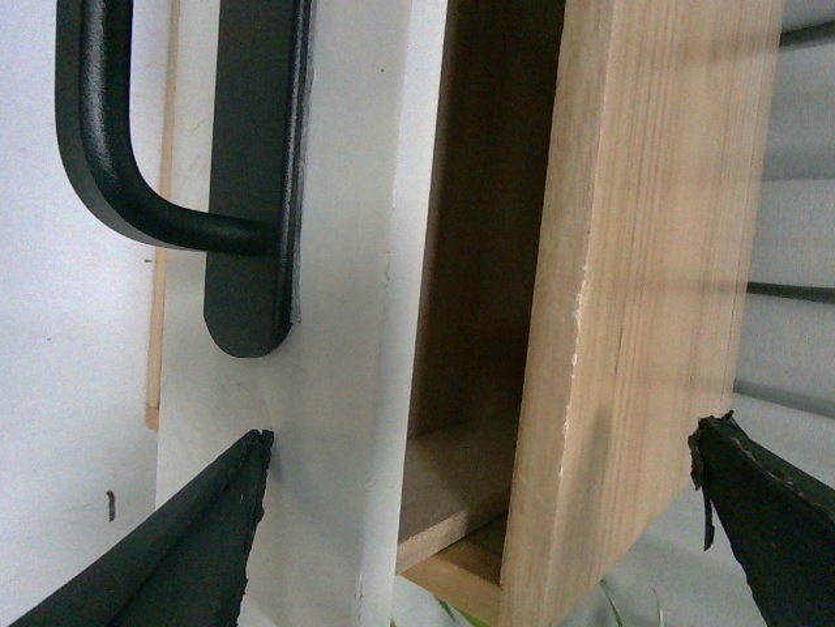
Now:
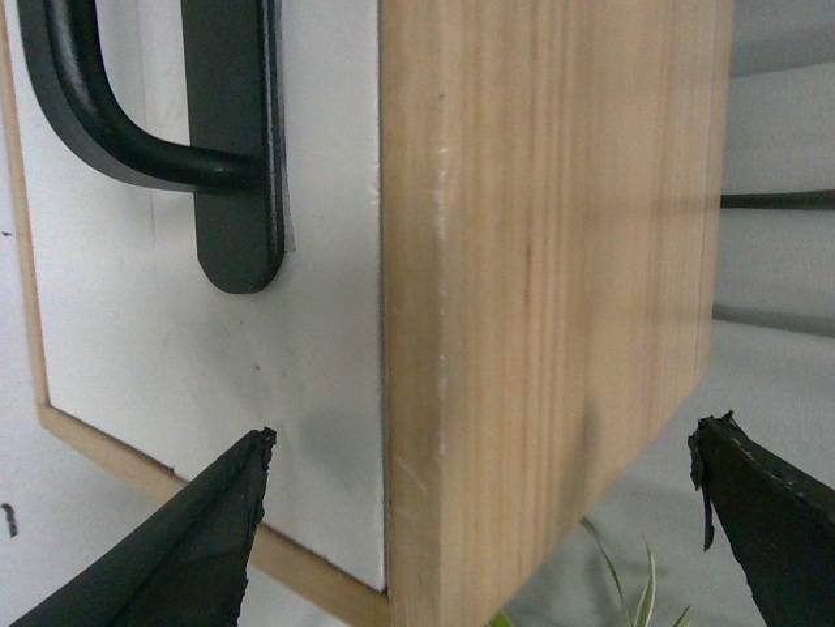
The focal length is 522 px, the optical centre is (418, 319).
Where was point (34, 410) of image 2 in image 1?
[144, 413]
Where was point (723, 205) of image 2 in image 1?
[749, 290]
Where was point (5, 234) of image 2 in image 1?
[147, 261]
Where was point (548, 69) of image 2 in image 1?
[643, 203]
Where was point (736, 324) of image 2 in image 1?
[753, 399]
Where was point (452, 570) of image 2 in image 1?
[554, 565]
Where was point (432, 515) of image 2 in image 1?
[547, 521]
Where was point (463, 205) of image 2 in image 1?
[590, 303]
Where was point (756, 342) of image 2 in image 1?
[770, 417]
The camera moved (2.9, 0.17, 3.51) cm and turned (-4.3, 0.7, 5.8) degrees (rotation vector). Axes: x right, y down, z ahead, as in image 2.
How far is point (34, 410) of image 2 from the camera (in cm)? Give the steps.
Same point in image 1: (144, 413)
Lens distortion: small
Without the rotation = (144, 413) rotated by (4.3, -0.7, -5.8) degrees = (148, 401)
Parallax in x = 148 - 34 = 114 px
Pixels from centre = 148 - 418 = -270 px
Depth = (focal length · move right - pixels from centre · move ahead) / parallax = (522 · 2.9 - (-270) · 3.51) / 114 = (1513.8 - (-947.7)) / 114 = 2461.5 / 114 = 21.6 cm
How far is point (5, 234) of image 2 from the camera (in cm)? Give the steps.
Same point in image 1: (147, 261)
Lens distortion: small
Without the rotation = (147, 261) rotated by (4.3, -0.7, -5.8) degrees = (130, 249)
Parallax in x = 130 - 5 = 125 px
Pixels from centre = 130 - 418 = -288 px
Depth = (focal length · move right - pixels from centre · move ahead) / parallax = (522 · 2.9 - (-288) · 3.51) / 125 = (1513.8 - (-1010.88)) / 125 = 2524.68 / 125 = 20.2 cm
